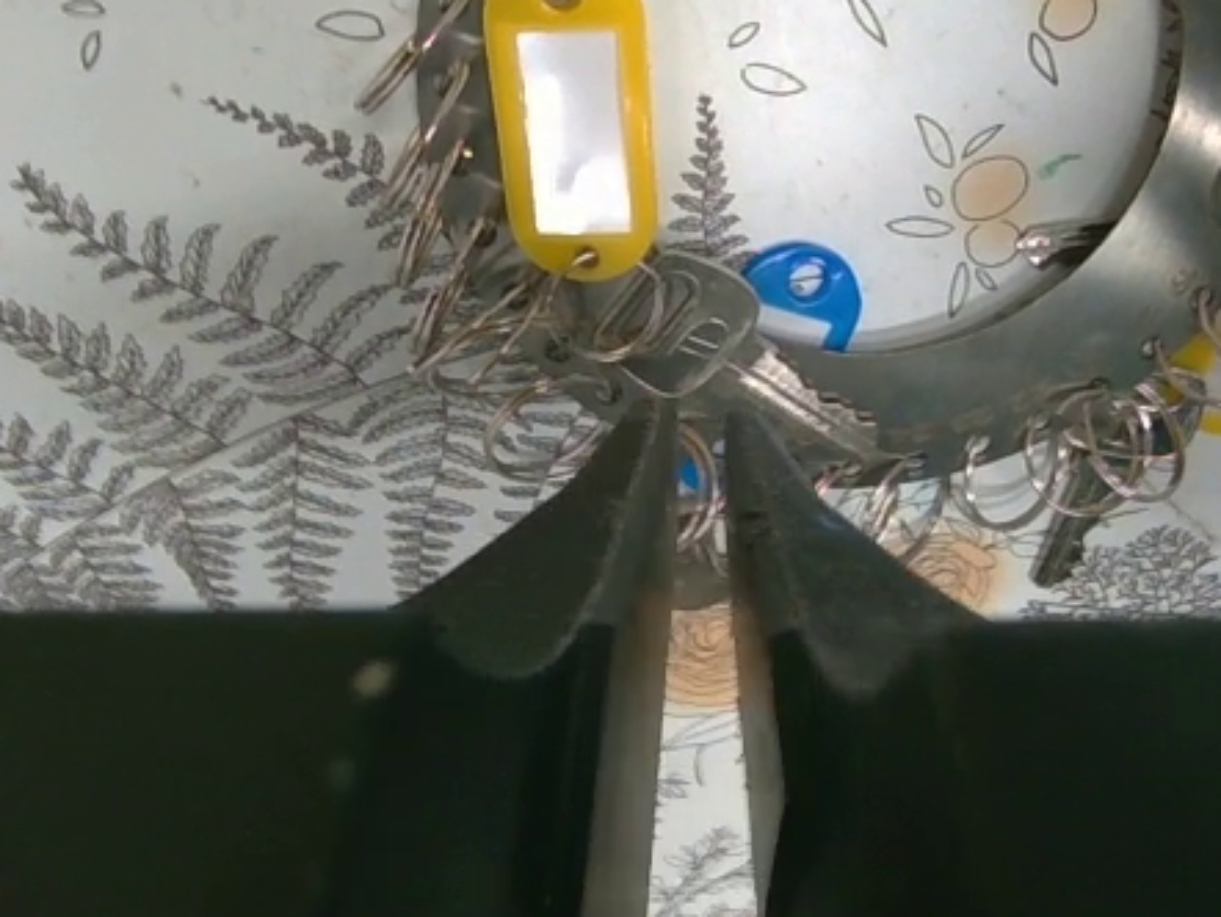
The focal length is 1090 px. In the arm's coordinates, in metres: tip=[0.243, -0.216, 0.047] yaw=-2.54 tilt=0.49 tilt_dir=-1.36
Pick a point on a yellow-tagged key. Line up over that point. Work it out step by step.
Yellow-tagged key: at (567, 42)
Going straight down, the gripper lands at: (666, 343)
Error right in the image ≈ -0.013 m
Error up in the image ≈ 0.049 m
Image right, in the arm's axes = (cos(yaw), sin(yaw)) = (cos(-2.54), sin(-2.54)) = (-0.824, -0.566)
Image up, in the arm's axes = (-sin(yaw), cos(yaw)) = (0.566, -0.824)
Move = error right · image right + error up · image up = -0.013 · (-0.824, -0.566) + 0.049 · (0.566, -0.824) = (0.038, -0.033) m
Target = tip + move = (0.243, -0.216) + (0.038, -0.033) = (0.281, -0.249) m
Distance to move = √(0.038² + (-0.033)²) = 0.050 m
Lined up to begin with (within 0.02 m)? 0.050 ≥ 0.02, so no
